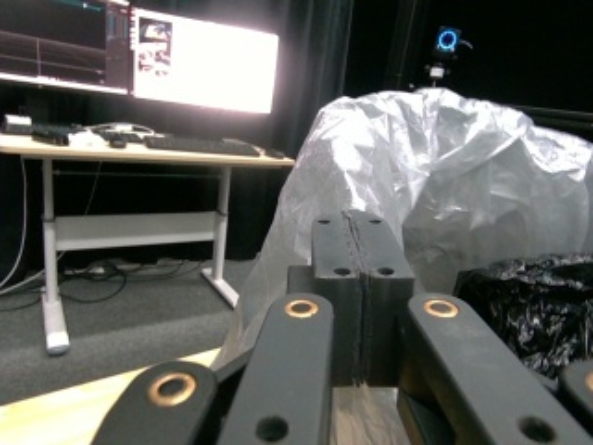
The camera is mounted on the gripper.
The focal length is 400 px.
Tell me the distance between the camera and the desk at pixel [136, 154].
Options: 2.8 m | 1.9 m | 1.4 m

1.4 m

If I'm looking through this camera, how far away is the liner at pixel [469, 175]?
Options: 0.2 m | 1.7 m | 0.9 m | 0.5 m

0.2 m

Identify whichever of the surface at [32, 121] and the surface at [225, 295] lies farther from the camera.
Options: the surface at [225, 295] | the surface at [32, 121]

the surface at [225, 295]

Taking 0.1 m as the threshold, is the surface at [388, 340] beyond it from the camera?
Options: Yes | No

No

